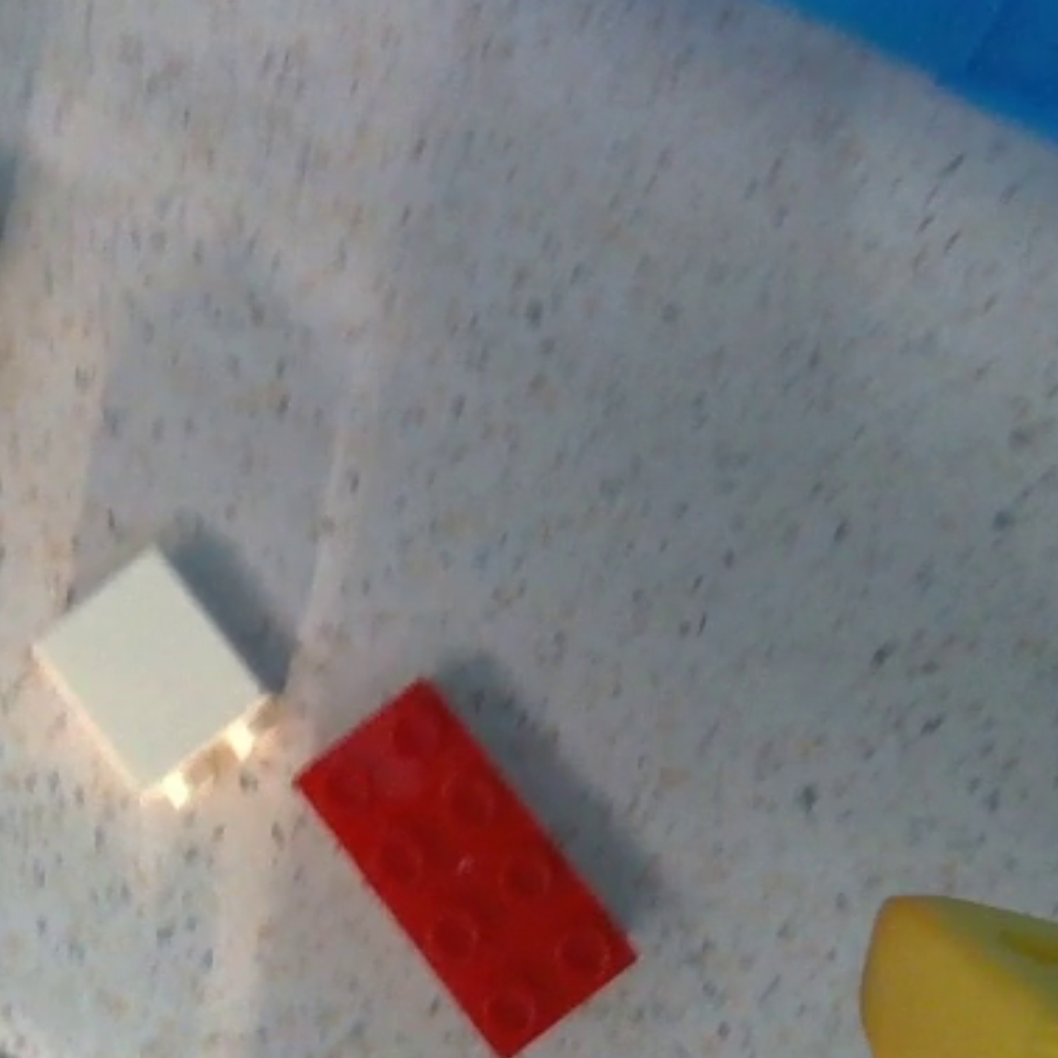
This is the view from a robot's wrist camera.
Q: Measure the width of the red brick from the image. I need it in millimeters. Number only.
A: 31
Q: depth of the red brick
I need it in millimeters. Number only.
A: 198
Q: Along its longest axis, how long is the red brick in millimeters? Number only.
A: 63
